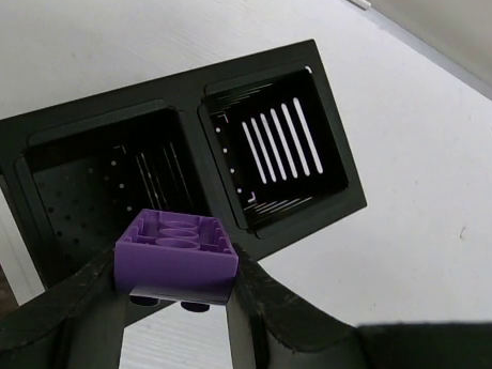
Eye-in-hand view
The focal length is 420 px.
1. Should the operator aim the camera further right or left to push the purple brick @ [172, 256] out of the frame sooner?
Right.
2. Does dragging the purple brick @ [172, 256] leftward take it away from the middle of the image?
Yes.
